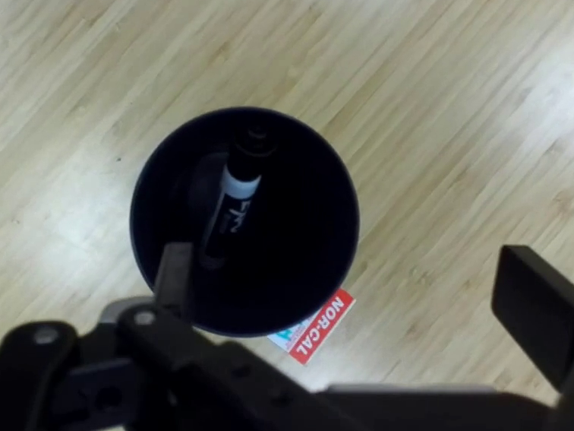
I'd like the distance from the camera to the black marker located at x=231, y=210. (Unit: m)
The scene depth at the black marker located at x=231, y=210 is 0.250 metres.
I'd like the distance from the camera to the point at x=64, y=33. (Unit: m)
The scene depth at the point at x=64, y=33 is 0.303 metres.
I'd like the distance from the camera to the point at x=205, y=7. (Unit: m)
The scene depth at the point at x=205, y=7 is 0.316 metres.
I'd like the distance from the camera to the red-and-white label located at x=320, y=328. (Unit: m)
The scene depth at the red-and-white label located at x=320, y=328 is 0.343 metres.
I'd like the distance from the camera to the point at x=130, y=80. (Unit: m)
The scene depth at the point at x=130, y=80 is 0.312 metres.
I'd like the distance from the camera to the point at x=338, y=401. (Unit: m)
The scene depth at the point at x=338, y=401 is 0.093 metres.
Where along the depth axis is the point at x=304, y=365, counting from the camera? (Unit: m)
The camera sees the point at x=304, y=365 at a depth of 0.342 metres.
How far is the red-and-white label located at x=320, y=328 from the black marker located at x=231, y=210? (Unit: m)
A string stretched from the red-and-white label located at x=320, y=328 to the black marker located at x=231, y=210 would measure 0.125 metres.
